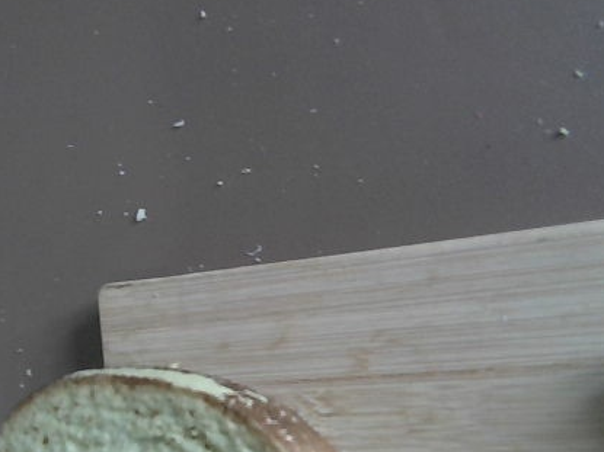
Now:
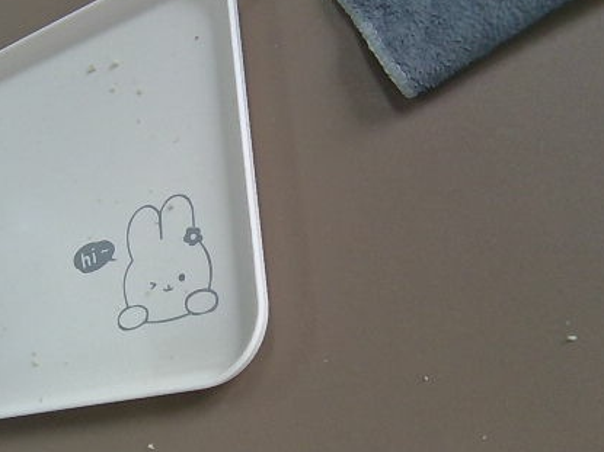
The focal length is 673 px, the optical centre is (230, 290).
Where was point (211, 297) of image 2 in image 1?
out of view
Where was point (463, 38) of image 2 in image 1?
out of view
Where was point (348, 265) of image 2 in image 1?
out of view
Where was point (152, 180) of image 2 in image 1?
out of view
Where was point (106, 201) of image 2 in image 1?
out of view
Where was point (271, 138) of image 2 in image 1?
out of view
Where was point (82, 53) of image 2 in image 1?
out of view
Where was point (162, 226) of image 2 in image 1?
out of view
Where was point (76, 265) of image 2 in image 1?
out of view
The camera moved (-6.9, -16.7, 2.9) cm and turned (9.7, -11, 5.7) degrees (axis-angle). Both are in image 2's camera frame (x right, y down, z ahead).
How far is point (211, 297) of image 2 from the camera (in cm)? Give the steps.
Same point in image 1: out of view, so can't triangulate
Estimated depth ≈ 31.6 cm
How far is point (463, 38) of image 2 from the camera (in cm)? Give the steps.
Same point in image 1: out of view, so can't triangulate
Estimated depth ≈ 26.4 cm
